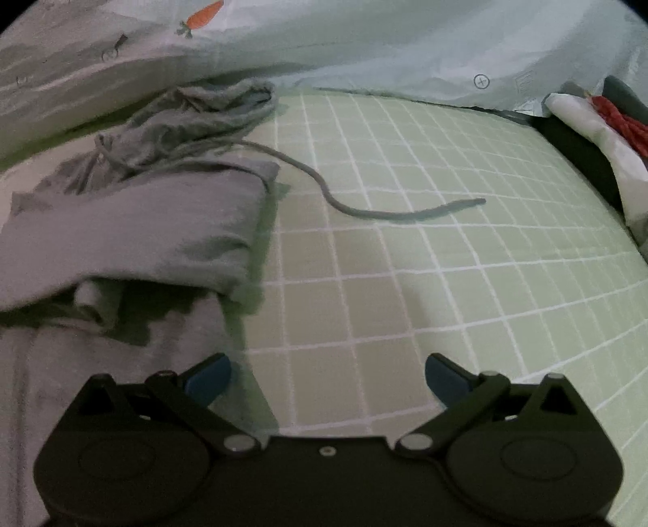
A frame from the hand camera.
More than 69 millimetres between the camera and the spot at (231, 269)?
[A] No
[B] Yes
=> B
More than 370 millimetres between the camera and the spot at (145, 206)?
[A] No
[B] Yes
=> A
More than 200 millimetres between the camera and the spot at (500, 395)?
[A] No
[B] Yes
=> A
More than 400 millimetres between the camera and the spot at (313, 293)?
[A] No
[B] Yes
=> A
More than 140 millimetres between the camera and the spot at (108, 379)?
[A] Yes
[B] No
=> B
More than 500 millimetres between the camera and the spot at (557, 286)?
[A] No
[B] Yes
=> A
